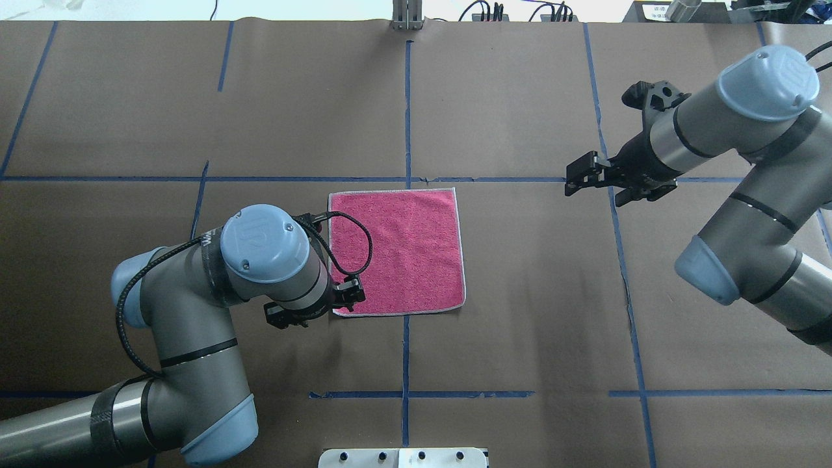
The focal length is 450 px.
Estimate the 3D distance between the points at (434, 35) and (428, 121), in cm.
23.0
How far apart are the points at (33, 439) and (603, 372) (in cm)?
75.5
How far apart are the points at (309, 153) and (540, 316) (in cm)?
54.4
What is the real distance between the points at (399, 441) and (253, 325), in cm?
31.6
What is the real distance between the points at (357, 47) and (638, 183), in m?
0.689
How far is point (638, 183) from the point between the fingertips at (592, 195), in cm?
12.8
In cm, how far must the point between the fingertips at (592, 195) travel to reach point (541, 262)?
16.5
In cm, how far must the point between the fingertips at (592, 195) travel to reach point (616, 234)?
16.6
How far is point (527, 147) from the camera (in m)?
0.929
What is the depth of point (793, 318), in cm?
80.4
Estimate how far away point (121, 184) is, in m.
0.888
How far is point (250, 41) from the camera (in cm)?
100.8
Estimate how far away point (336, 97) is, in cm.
96.9
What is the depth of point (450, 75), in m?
0.984
